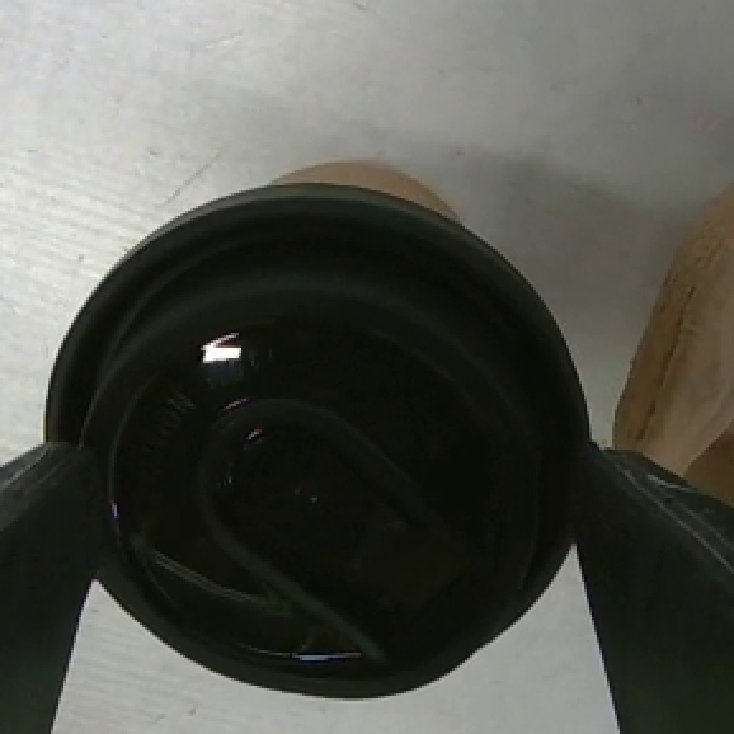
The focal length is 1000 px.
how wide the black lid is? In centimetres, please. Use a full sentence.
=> The width across the black lid works out to 7.4 cm.
